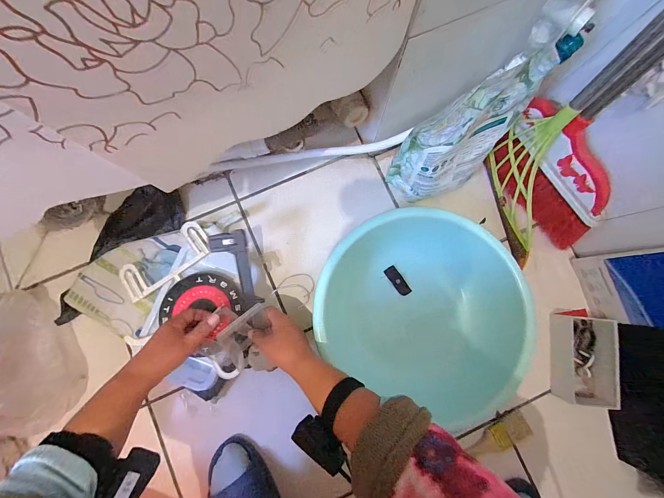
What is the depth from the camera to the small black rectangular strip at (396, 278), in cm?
57.9
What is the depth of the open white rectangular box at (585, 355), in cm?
55.2
